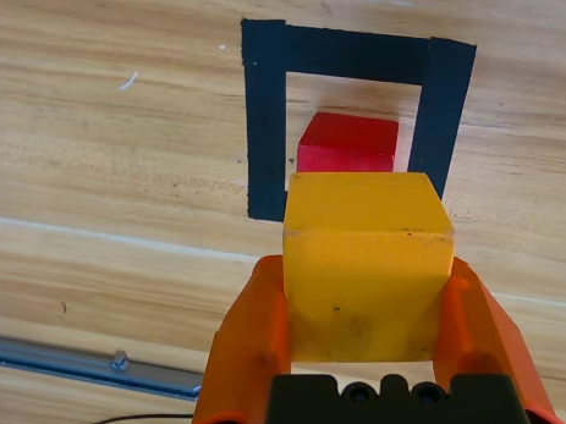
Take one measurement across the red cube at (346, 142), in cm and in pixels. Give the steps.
Actual span ≈ 4.1 cm
Endpoints: (300, 142), (396, 142)
Span in pixels = 396 - 300 = 96 px
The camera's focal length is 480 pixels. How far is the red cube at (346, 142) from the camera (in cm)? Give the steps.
Distance from the camera = focal length × actual span / span in pixels = 480 × 4.1 / 96 = 20.5 cm
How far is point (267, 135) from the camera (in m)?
0.24
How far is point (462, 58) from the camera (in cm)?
20.5
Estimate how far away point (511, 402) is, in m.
0.08
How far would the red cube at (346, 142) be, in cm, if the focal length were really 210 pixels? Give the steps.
Distance from the camera = focal length × actual span / span in pixels = 210 × 4.1 / 96 = 9.0 cm
